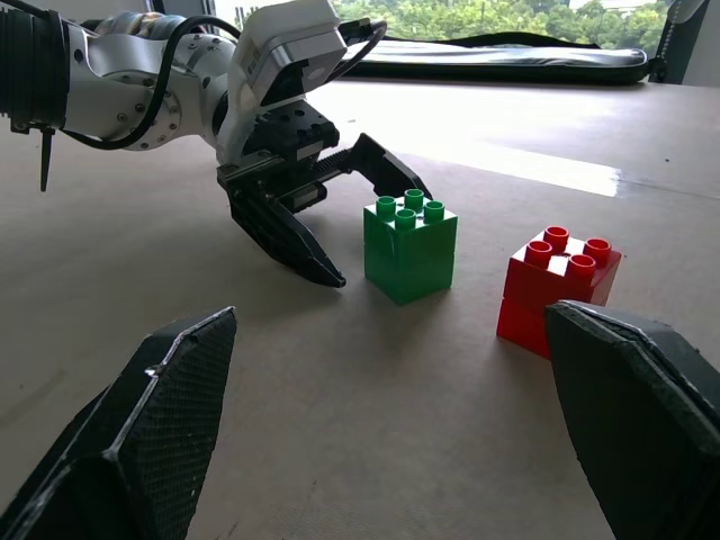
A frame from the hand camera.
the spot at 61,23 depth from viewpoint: 24.3 centimetres.
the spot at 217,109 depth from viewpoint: 27.0 centimetres.
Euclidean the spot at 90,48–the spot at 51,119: 4.6 centimetres.
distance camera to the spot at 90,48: 25.3 centimetres.
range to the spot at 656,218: 27.1 centimetres.
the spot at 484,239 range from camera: 25.7 centimetres.
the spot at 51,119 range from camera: 25.4 centimetres.
